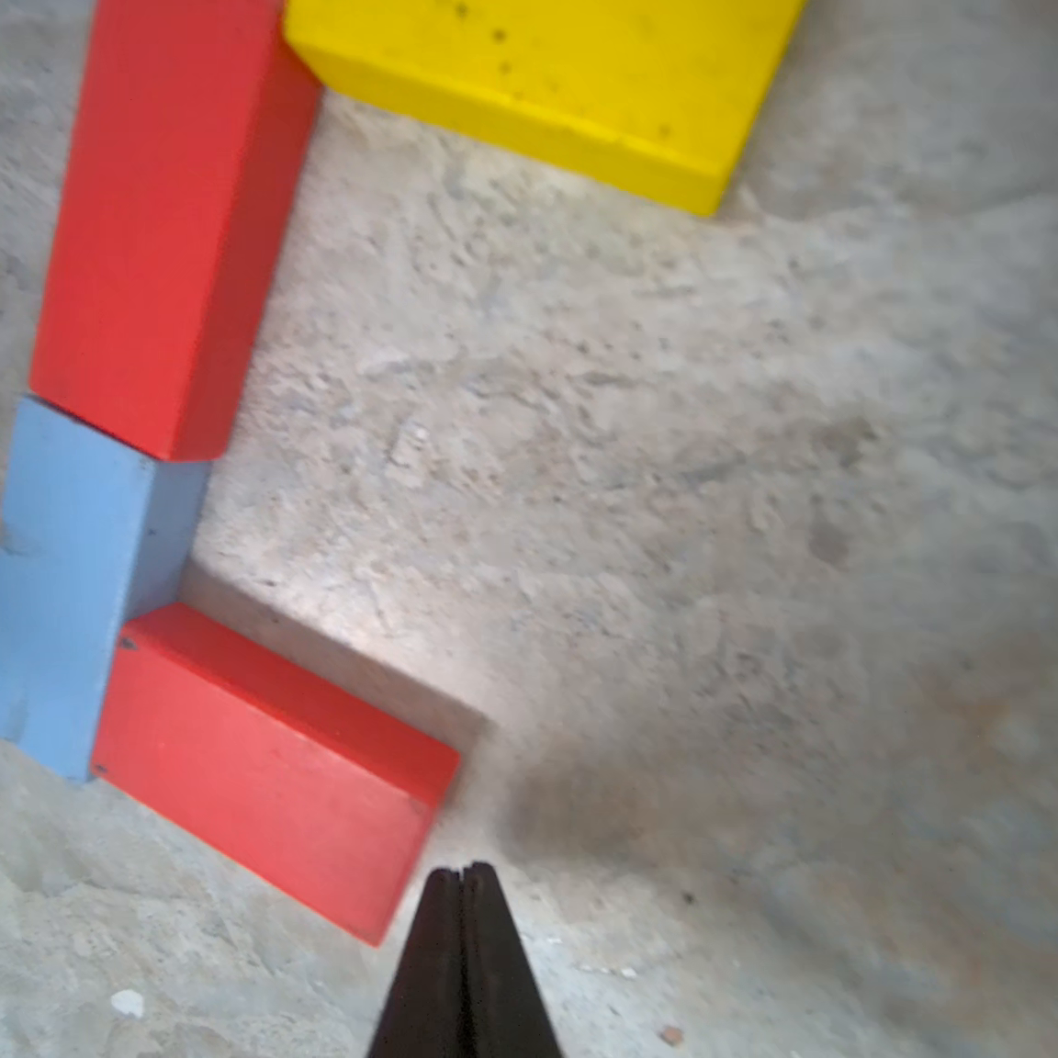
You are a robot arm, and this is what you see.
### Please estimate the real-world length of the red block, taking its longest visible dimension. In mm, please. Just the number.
61

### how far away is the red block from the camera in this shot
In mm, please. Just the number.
102

